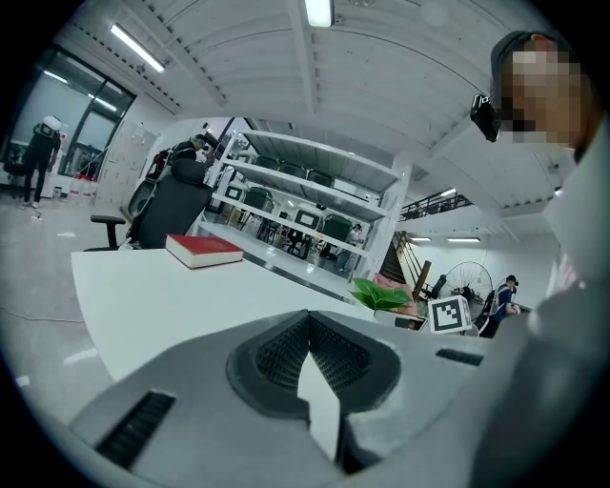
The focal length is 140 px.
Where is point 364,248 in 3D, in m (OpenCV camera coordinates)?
(0.727, 0.102, 1.739)

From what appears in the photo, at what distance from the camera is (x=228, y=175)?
220.53 inches

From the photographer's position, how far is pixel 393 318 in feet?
0.805

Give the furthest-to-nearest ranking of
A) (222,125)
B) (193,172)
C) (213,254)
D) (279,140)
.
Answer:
(222,125) → (279,140) → (193,172) → (213,254)

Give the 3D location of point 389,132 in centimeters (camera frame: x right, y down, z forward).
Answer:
(120.2, -158.8, 162.6)

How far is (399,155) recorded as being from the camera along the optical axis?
169.4 cm

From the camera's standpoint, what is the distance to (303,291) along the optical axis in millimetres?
558

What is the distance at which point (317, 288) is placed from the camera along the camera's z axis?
124.4 cm

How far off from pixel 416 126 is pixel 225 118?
5.814m

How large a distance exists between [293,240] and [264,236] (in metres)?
1.098

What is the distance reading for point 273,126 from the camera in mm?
5097

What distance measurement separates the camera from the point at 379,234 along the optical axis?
1.574 meters

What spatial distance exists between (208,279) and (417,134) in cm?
266.0

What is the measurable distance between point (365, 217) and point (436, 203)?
4288 millimetres

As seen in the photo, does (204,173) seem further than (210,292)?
Yes

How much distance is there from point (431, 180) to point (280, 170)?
5.759m

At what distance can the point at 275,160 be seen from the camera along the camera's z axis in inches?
56.61

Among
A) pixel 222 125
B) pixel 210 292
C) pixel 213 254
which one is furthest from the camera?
pixel 222 125

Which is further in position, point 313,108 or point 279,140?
point 313,108

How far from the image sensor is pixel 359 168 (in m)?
1.387

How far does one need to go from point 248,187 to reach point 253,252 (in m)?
0.766

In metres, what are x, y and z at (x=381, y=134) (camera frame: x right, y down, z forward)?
(1.089, -1.545, 1.674)

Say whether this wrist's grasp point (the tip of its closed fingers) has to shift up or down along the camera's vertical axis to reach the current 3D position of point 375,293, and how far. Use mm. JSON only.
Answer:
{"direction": "down", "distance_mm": 82}

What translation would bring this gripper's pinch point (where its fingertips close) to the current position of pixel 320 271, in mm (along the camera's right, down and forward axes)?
(158, 325, 1609)

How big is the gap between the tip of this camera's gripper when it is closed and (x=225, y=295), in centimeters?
31.0

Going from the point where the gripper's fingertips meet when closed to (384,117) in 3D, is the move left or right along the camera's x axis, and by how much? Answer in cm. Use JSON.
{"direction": "right", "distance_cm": 105.1}
